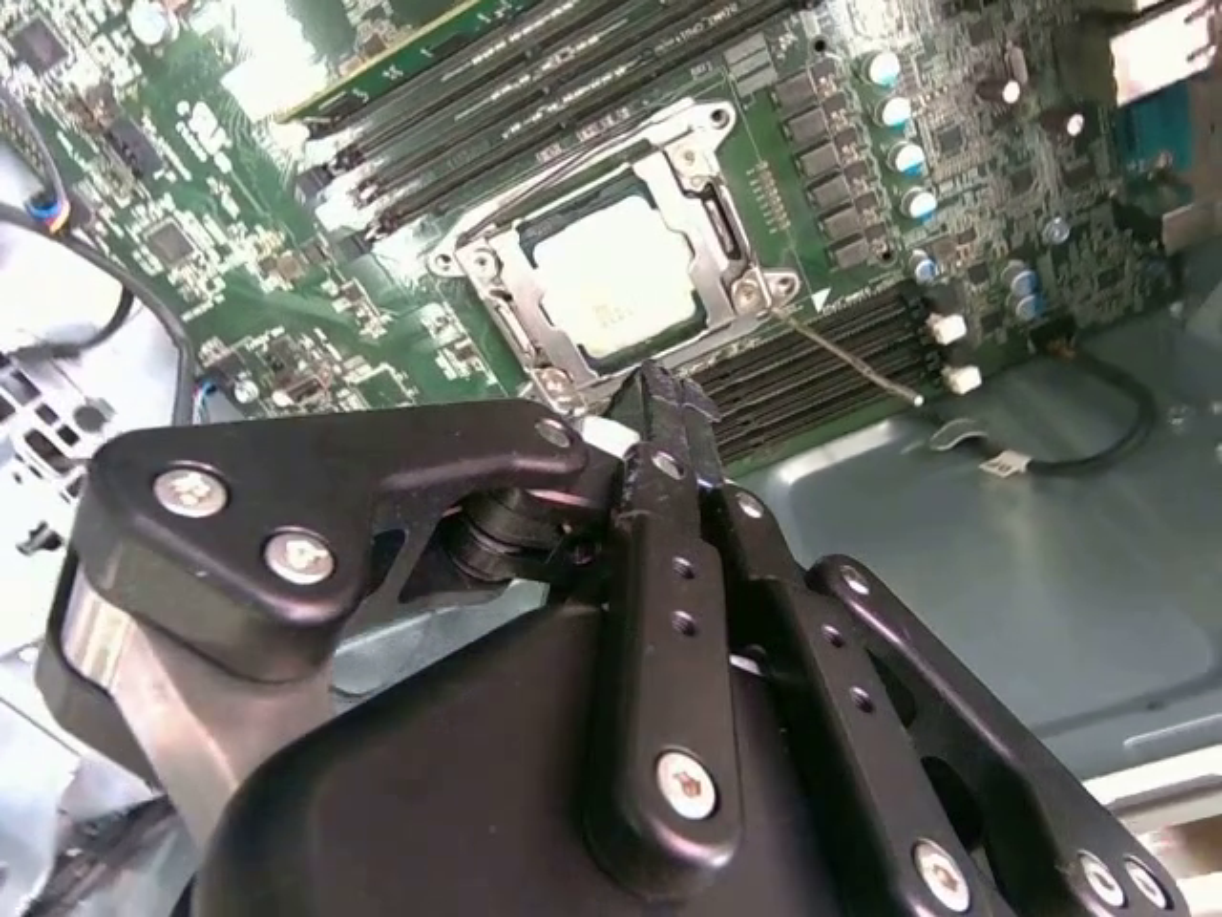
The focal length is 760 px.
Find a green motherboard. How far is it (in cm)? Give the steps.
Position in the image: (277, 157)
Edges: (77, 231), (1137, 231)
Apparent size = 1137 − 77 = 1060 px
Real size ≈ 32.7 cm
Depth = focal length × real size / apparent size = 760 × 32.7 / 1060 = 23.4 cm
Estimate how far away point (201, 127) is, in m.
0.218
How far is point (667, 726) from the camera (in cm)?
6.7
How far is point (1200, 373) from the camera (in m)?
0.201
